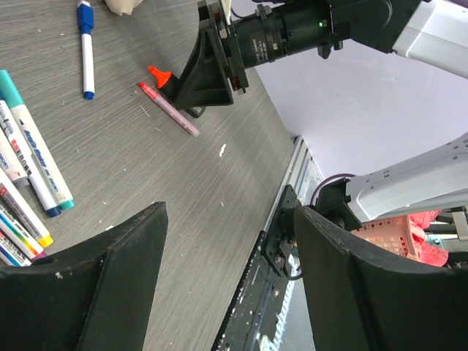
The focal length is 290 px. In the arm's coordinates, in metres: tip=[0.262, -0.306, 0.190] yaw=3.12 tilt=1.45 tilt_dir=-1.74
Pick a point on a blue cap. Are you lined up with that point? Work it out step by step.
Blue cap: pixel (85, 14)
Spot straight below the gripper: (74, 256)
Gap right in the image ~ -0.066 m, ignoring height (the point only appears right of the landing spot because of the viewpoint)
Gap up in the image ~ 0.238 m
Image right, in the arm's axes = (cos(yaw), sin(yaw)) = (cos(3.12), sin(3.12)) = (-1.000, 0.022)
Image up, in the arm's axes = (-sin(yaw), cos(yaw)) = (-0.022, -1.000)
Move = gap right * image right + gap up * image up = -0.066 * (-1.000, 0.022) + 0.238 * (-0.022, -1.000) = (0.061, -0.239) m
Goal = tip + move = (0.262, -0.306) + (0.061, -0.239) = (0.323, -0.545) m
Distance to move = sqrt(0.061**2 + (-0.239)**2) = 0.247 m
Lined up (within 0.02 m)? 0.247 >= 0.02, so no
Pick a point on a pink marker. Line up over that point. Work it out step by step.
Pink marker: pixel (155, 96)
Spot straight below the gripper: (74, 256)
Gap right in the image ~ 0.041 m
Gap up in the image ~ 0.207 m
Image right, in the arm's axes = (cos(yaw), sin(yaw)) = (cos(3.12), sin(3.12)) = (-1.000, 0.022)
Image up, in the arm's axes = (-sin(yaw), cos(yaw)) = (-0.022, -1.000)
Move = gap right * image right + gap up * image up = 0.041 * (-1.000, 0.022) + 0.207 * (-0.022, -1.000) = (-0.046, -0.206) m
Goal = tip + move = (0.262, -0.306) + (-0.046, -0.206) = (0.216, -0.512) m
Distance to move = sqrt((-0.046)**2 + (-0.206)**2) = 0.211 m
Already lined up (within 0.02 m)? 0.211 >= 0.02, so no
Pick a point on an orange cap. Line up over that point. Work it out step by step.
Orange cap: pixel (163, 77)
Spot straight below the gripper: (74, 256)
Gap right in the image ~ 0.040 m
Gap up in the image ~ 0.236 m
Image right, in the arm's axes = (cos(yaw), sin(yaw)) = (cos(3.12), sin(3.12)) = (-1.000, 0.022)
Image up, in the arm's axes = (-sin(yaw), cos(yaw)) = (-0.022, -1.000)
Move = gap right * image right + gap up * image up = 0.040 * (-1.000, 0.022) + 0.236 * (-0.022, -1.000) = (-0.045, -0.235) m
Goal = tip + move = (0.262, -0.306) + (-0.045, -0.235) = (0.217, -0.541) m
Distance to move = sqrt((-0.045)**2 + (-0.235)**2) = 0.239 m
Already lined up (within 0.02 m)? 0.239 >= 0.02, so no
